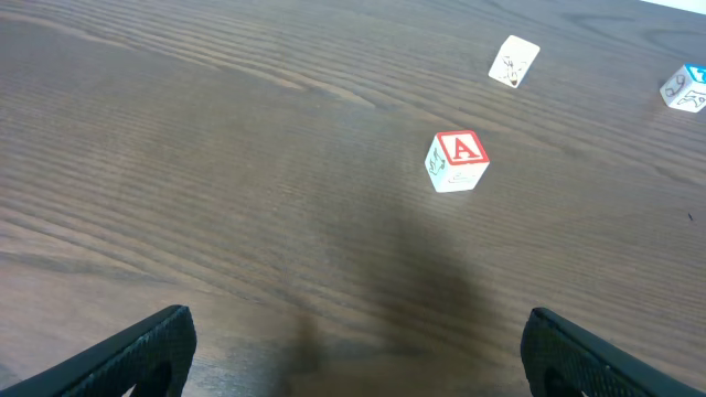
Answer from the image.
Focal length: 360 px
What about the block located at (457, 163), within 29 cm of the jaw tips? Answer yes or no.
Yes.
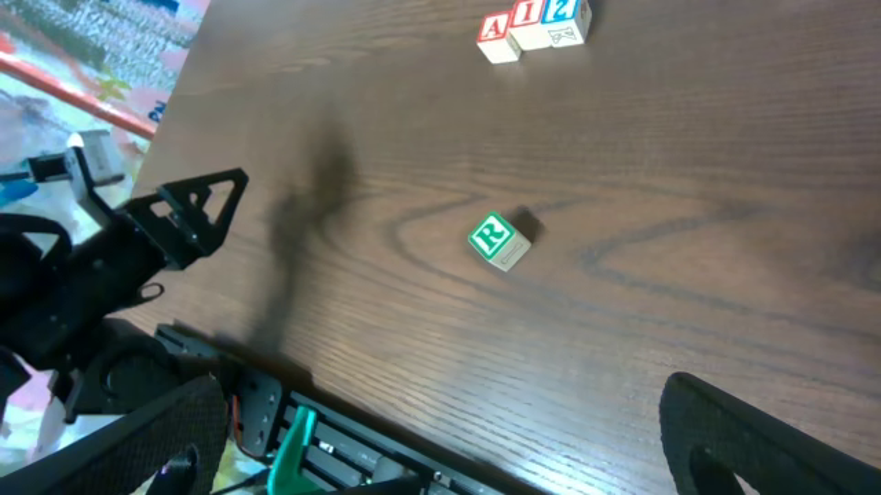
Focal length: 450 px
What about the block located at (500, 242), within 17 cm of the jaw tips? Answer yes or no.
No.
